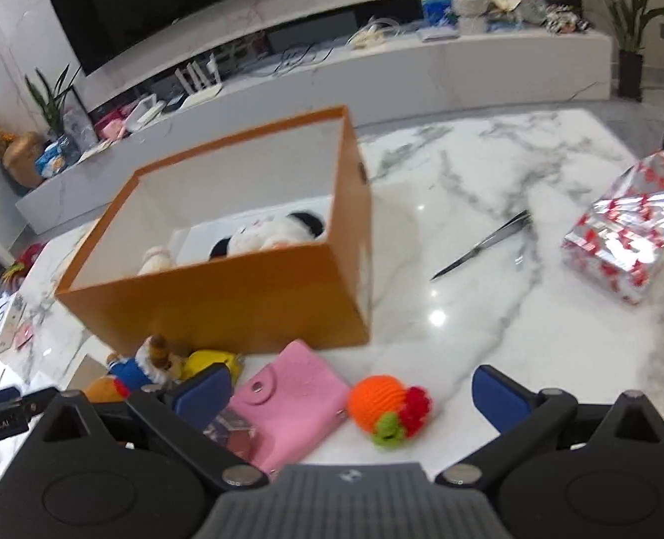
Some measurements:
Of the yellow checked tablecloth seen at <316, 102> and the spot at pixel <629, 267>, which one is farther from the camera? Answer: Yellow checked tablecloth not visible
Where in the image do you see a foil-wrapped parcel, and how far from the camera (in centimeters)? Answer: <629, 227>, 25.2cm
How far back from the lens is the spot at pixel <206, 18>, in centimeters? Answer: Roughly 135.0cm
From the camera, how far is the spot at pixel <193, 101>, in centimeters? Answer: Roughly 148.4cm
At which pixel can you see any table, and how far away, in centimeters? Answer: <475, 183>, 41.2cm
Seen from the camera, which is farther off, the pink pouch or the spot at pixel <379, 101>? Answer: The spot at pixel <379, 101>
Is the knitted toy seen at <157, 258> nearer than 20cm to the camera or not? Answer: No
